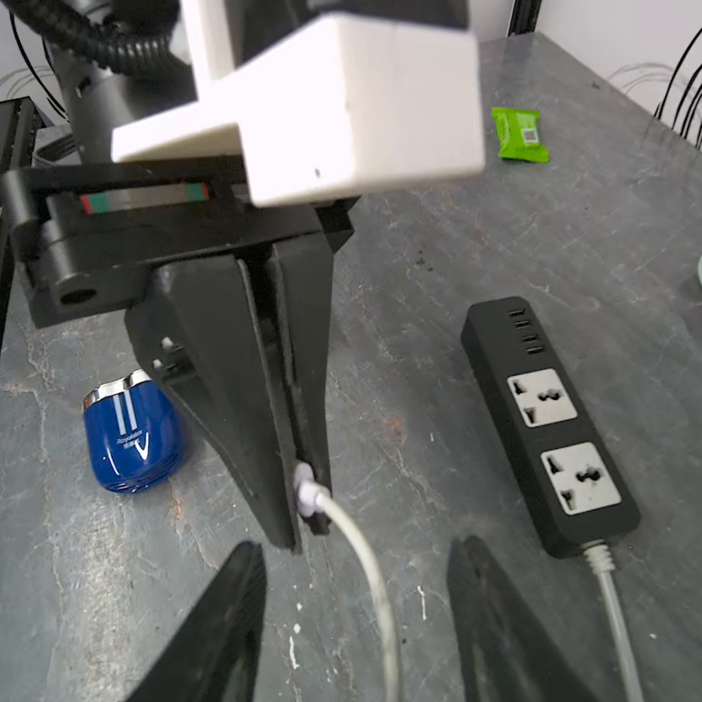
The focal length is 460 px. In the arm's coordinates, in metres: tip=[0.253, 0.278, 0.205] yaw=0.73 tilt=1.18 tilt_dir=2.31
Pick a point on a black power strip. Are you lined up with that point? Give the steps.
Black power strip: pixel (547, 422)
Going straight down, the gripper lands at: (365, 663)
Offset right in the picture: about 0.115 m
Offset up in the picture: about 0.112 m
Picture right, in the arm's axes = (cos(yaw), sin(yaw)) = (cos(0.73), sin(0.73)) = (0.745, 0.667)
Picture up, in the arm's axes = (-sin(yaw), cos(yaw)) = (-0.667, 0.745)
Move = offset right * picture right + offset up * picture up = 0.115 * (0.745, 0.667) + 0.112 * (-0.667, 0.745) = (0.011, 0.160) m
Target = tip + move = (0.253, 0.278) + (0.011, 0.160) = (0.264, 0.438) m
Distance to move = sqrt(0.011^2 + 0.160^2) = 0.160 m
Lined up (within 0.02 m)? 0.160 >= 0.02, so no
